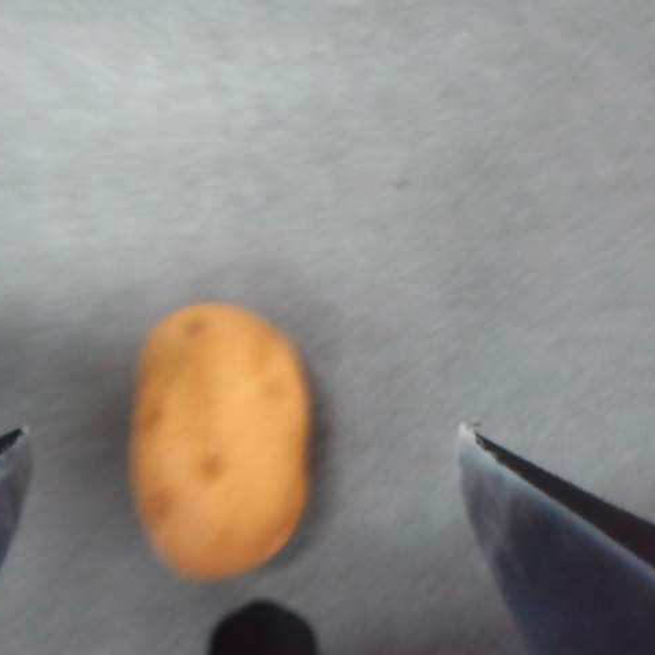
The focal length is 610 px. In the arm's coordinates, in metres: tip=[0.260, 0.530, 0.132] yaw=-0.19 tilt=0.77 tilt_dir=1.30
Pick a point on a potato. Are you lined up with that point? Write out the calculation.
Potato: pixel (219, 449)
Where the gripper would land if it went straight down: (239, 480)
Error right in the image ≈ -0.007 m
Error up in the image ≈ 0.009 m
Image right, in the arm's axes = (cos(yaw), sin(yaw)) = (cos(-0.19), sin(-0.19)) = (0.982, -0.189)
Image up, in the arm's axes = (-sin(yaw), cos(yaw)) = (0.189, 0.982)
Move = error right × image right + error up × image up = -0.007 × (0.982, -0.189) + 0.009 × (0.189, 0.982) = (-0.005, 0.010) m
Target = tip + move = (0.260, 0.530) + (-0.005, 0.010) = (0.255, 0.540) m
Distance to move = √((-0.005)² + 0.010²) = 0.011 m
Lined up (within 0.02 m)? 0.011 < 0.02, so yes
